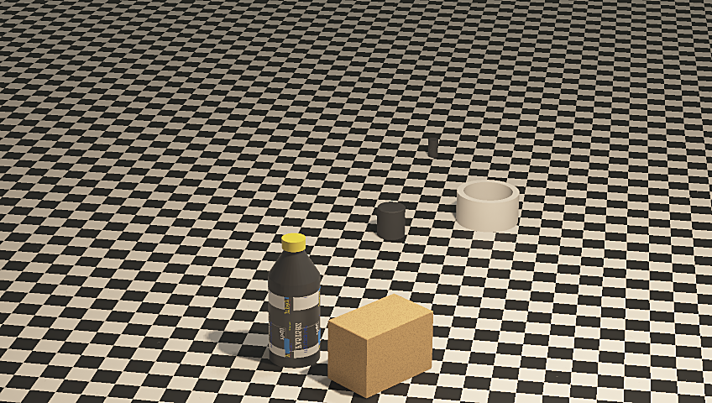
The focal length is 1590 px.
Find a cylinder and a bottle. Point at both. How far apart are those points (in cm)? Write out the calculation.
Cylinder: pixel (390, 221), depth ≈ 238.3 cm
Bottle: pixel (294, 306), depth ≈ 198.7 cm
Offset in the image plane ≈ 16.5 cm
Depth offset = 238.3 - 198.7 = 39.6 cm
Total distance = sqrt(offset in the image plane^2 + depth offset^2) = sqrt(16.5^2 + 39.6^2) = 42.9 cm
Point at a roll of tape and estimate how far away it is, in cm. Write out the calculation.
Location: (487, 206)
Opposite edges: (457, 204), (518, 207)
Apparent span = sqrt((518 - 457)^2 + (207 - 204)^2) = 61 px
Real span ≈ 9.3 cm
Distance = focal length * real span / apparent span = 1590 * 9.3 / 61 = 242.4 cm
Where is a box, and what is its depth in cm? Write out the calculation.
Location: (379, 345)
Opposite edges: (328, 367), (433, 324)
Apparent span = sqrt((433 - 328)^2 + (367 - 324)^2) = 113 px
Real span ≈ 14.2 cm
Distance = focal length * real span / apparent span = 1590 * 14.2 / 113 = 199.8 cm
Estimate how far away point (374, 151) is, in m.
2.747
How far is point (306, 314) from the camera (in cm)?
199.6
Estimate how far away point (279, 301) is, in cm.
199.0
